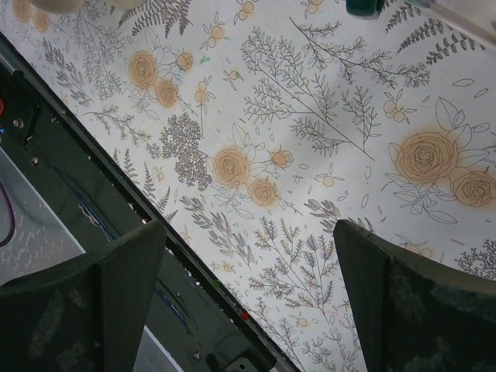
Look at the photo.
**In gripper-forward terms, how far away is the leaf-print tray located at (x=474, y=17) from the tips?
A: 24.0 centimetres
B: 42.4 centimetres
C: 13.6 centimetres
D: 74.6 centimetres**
C

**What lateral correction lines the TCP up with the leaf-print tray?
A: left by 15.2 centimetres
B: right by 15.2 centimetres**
B

